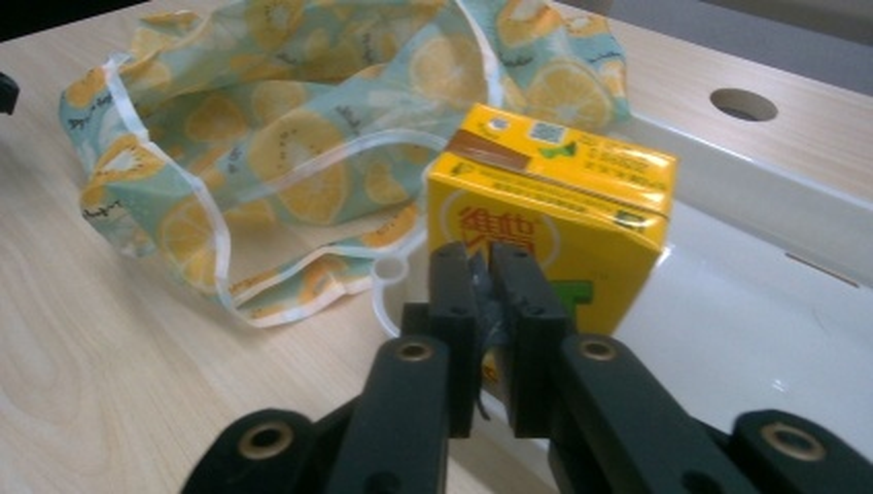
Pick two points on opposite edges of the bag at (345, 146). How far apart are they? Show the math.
Actual size ≈ 27.3 cm
Edge pixels: (83, 192), (625, 99)
Size in the image = √((625 - 83)² + (192 - 99)²) = 550 px
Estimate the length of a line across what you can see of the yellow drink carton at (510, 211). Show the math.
Actual size ≈ 6.5 cm
Edge pixels: (429, 191), (660, 250)
Size in the image = √((660 - 429)² + (250 - 191)²) = 238 px
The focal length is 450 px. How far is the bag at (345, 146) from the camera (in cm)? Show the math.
Depth = focal length · actual size / size in the image = 450 · 27.3 / 550 = 22.3 cm
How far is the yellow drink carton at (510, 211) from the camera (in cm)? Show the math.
Depth = focal length · actual size / size in the image = 450 · 6.5 / 238 = 12.3 cm
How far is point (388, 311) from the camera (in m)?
0.185
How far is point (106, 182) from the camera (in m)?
0.188
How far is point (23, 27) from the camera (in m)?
0.445
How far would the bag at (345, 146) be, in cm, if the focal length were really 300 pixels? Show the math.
Depth = focal length · actual size / size in the image = 300 · 27.3 / 550 = 14.9 cm
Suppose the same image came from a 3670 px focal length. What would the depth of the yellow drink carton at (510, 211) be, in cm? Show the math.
Depth = focal length · actual size / size in the image = 3670 · 6.5 / 238 = 100.2 cm
